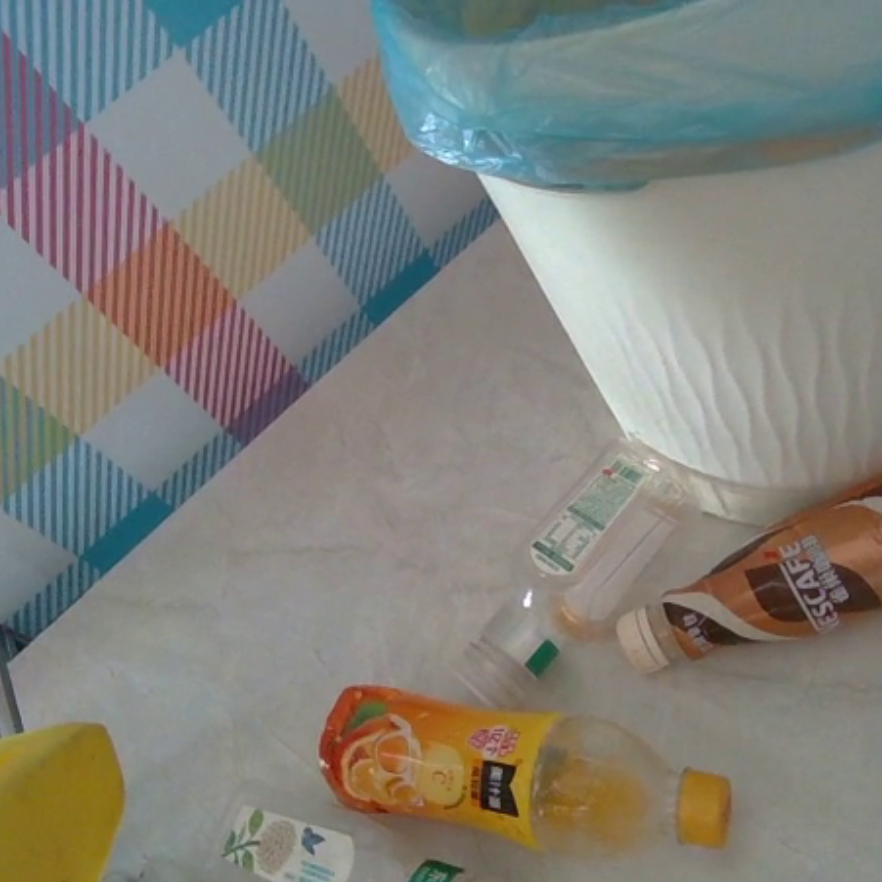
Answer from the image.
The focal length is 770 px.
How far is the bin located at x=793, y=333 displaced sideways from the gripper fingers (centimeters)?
I'd say 11.0 centimeters to the right.

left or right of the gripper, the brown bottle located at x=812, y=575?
Right, that's it.

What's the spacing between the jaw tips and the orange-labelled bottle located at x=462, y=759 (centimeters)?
Around 28.5 centimeters to the orange-labelled bottle located at x=462, y=759.

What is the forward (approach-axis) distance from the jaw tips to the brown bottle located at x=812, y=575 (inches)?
8.9 inches or so.

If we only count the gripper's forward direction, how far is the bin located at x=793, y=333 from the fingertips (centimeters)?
Approximately 21.0 centimeters.

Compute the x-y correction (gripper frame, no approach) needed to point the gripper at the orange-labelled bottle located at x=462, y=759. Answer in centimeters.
In gripper coordinates, pointing the fingers straight at the orange-labelled bottle located at x=462, y=759 calls for a shift of 1.5 centimeters to the left and 20.8 centimeters down.

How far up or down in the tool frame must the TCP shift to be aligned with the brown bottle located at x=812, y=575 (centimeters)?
In the gripper frame, the vertical correction needed to align with the brown bottle located at x=812, y=575 is 12.5 centimeters down.

